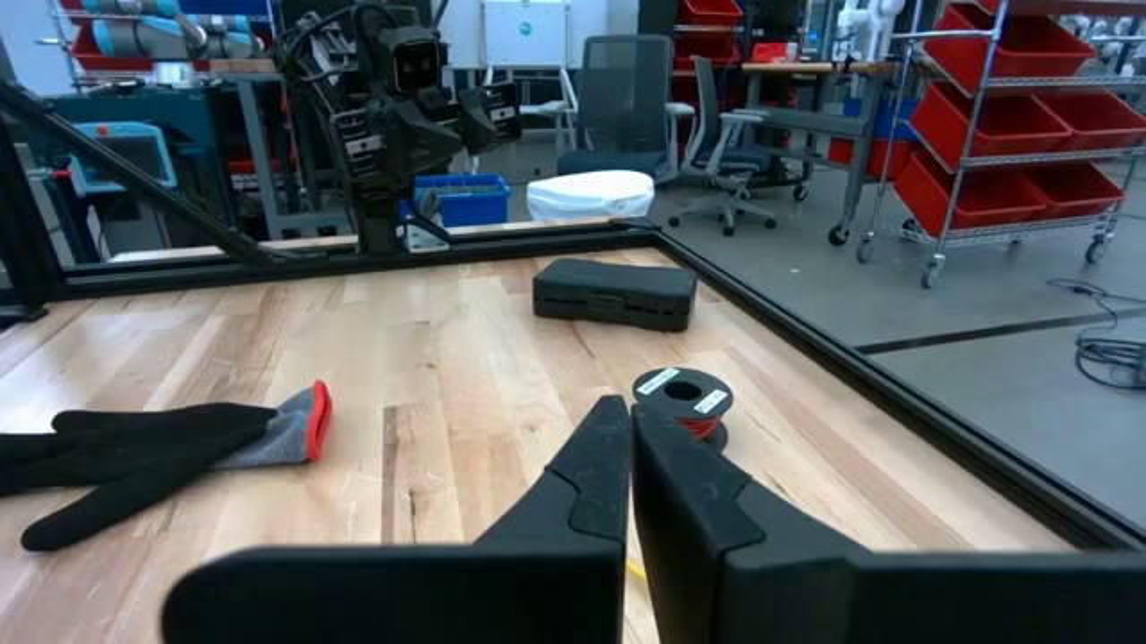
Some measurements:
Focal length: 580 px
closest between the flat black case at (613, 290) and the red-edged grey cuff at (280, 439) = The red-edged grey cuff
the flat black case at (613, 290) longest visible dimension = 16.1 centimetres
